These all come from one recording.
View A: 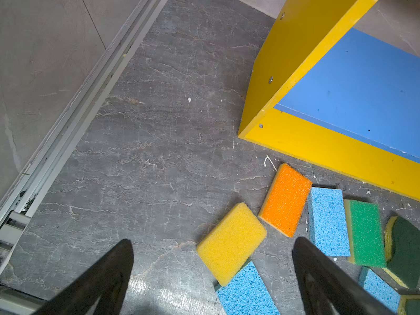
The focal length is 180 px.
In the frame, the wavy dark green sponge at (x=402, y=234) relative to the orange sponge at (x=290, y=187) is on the right.
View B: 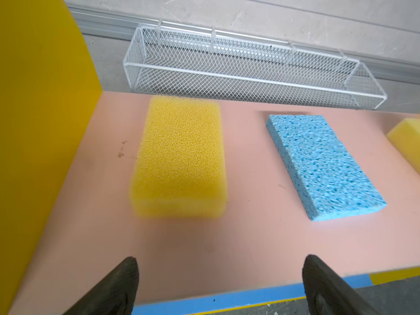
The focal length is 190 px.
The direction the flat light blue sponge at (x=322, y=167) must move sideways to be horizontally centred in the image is left.
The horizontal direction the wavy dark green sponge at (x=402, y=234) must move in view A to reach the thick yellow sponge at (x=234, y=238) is left.
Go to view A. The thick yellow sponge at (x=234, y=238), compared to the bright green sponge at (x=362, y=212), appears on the left side in the image.
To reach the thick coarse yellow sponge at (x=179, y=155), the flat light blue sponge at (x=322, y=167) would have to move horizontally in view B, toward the left.
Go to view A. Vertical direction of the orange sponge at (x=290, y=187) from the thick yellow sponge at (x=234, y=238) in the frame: up
